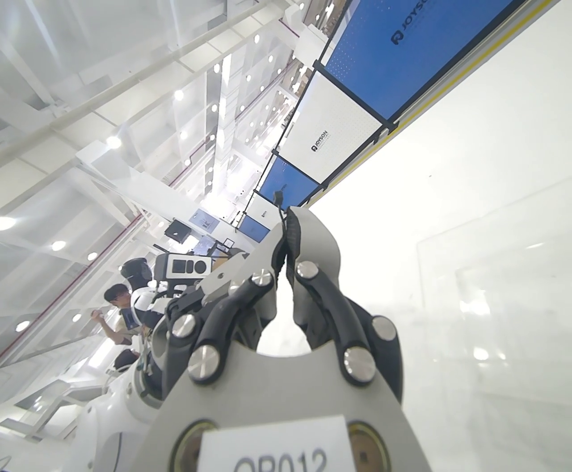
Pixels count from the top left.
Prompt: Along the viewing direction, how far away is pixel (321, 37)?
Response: Maybe 19.6 feet.

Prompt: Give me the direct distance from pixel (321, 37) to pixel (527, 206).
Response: roughly 26.6 feet

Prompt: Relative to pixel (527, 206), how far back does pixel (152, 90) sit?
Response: Roughly 14.5 feet.

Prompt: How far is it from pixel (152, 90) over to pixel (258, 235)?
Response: Around 13.6 feet.

